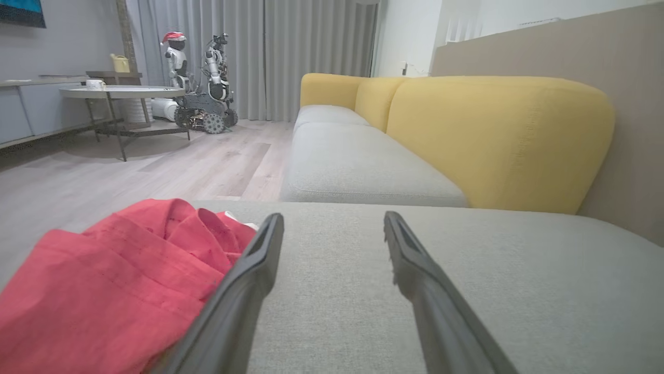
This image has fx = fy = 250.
* **yellow backrest (x, y):** <493, 141>
* **point <271, 317> distance from viewpoint (cm):** 27.0
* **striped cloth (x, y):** can't see any striped cloth
